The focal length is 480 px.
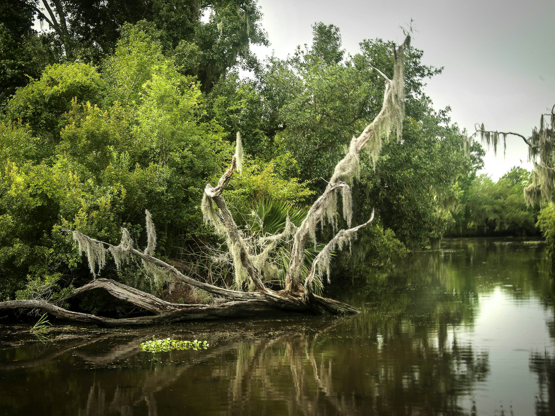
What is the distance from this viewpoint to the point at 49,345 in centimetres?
1017

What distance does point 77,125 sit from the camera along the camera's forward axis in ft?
47.4

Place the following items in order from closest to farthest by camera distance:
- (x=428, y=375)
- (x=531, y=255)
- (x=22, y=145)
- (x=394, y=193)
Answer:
(x=428, y=375) → (x=22, y=145) → (x=394, y=193) → (x=531, y=255)

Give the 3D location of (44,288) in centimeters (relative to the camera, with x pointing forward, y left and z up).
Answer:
(1242, 614, -212)

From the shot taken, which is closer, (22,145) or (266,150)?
(22,145)

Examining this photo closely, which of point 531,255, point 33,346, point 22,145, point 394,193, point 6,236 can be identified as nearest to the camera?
point 33,346

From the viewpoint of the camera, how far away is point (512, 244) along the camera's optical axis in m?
44.7

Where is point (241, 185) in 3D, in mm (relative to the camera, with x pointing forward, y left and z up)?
(16605, 1245, 801)

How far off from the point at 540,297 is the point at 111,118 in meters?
15.2

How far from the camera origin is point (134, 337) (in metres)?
11.0

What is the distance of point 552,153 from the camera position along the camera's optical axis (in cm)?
2297

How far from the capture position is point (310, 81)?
19.8 m

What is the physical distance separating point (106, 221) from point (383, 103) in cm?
840

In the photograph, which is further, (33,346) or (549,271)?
(549,271)

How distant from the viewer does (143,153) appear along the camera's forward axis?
1572 centimetres

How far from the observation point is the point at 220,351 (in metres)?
9.68

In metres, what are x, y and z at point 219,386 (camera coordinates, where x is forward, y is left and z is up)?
(7.48, 0.91, -2.80)

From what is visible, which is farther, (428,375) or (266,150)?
(266,150)

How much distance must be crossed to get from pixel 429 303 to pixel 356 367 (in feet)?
26.6

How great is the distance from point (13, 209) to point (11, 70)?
9897 mm

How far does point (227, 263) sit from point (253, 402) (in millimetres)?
7907

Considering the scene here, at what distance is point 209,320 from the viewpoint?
1290cm

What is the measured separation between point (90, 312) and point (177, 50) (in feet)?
44.0
